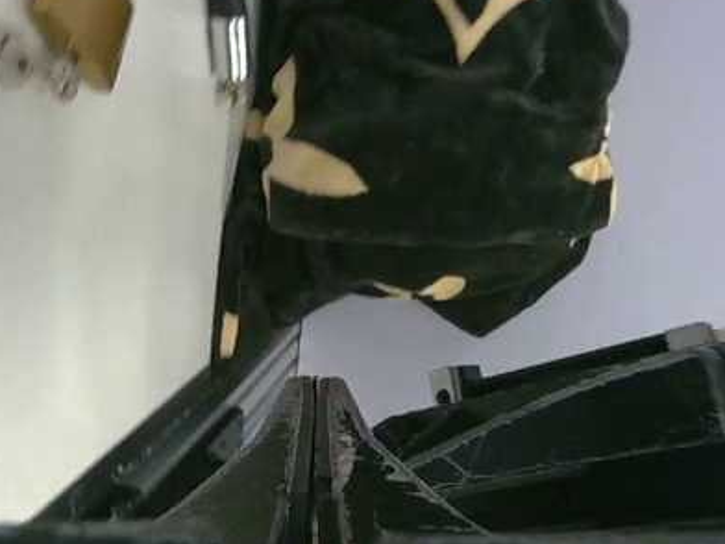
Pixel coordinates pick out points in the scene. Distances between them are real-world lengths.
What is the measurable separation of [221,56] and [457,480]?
357mm

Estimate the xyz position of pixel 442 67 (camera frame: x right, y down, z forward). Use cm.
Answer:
(5.5, -14.0, 50.3)

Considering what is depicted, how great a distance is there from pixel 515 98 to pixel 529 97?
0.02m

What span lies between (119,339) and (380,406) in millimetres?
473

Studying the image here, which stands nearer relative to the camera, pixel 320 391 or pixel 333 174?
pixel 320 391

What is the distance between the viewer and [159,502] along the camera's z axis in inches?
18.00

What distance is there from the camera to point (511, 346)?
2.565ft

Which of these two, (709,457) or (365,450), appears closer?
(365,450)

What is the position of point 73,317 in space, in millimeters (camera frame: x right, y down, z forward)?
(-140, 22, 342)

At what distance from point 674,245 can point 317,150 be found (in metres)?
0.41

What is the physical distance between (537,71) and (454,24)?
78 mm

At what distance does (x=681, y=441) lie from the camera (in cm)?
17.1

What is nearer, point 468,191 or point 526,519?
point 526,519

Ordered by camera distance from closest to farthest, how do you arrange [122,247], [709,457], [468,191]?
[709,457] → [122,247] → [468,191]

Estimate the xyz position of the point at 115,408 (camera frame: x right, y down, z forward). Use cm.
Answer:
(-14.1, 7.8, 40.2)

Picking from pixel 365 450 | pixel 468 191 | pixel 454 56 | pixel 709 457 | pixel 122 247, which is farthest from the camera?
pixel 468 191

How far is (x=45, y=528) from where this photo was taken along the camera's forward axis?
3.4 centimetres

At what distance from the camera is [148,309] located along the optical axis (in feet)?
1.40

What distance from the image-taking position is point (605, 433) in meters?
0.18

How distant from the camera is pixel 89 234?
0.35 metres

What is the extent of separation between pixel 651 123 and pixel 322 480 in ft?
2.29

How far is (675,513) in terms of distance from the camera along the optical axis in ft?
0.57

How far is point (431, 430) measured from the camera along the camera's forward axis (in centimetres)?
20.8
